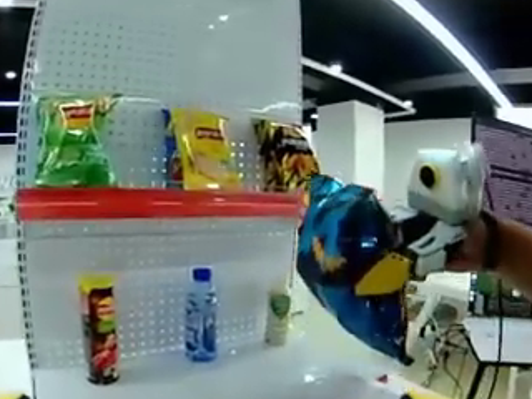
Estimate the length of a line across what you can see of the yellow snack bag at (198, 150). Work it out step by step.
True size ~ 10.1 cm
Edges: (179, 155), (229, 143)
Size in pixels = sqrt((229 - 179)**2 + (155 - 143)**2) = 51 px
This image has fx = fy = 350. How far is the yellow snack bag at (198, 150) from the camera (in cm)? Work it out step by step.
Distance = focal length * true size / size in pixels = 350 * 10.1 / 51 = 69.3 cm
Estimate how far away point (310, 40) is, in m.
3.10
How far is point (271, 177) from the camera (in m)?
0.79
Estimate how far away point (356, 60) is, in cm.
340.0
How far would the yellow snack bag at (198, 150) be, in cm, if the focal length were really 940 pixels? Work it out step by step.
Distance = focal length * true size / size in pixels = 940 * 10.1 / 51 = 186.2 cm
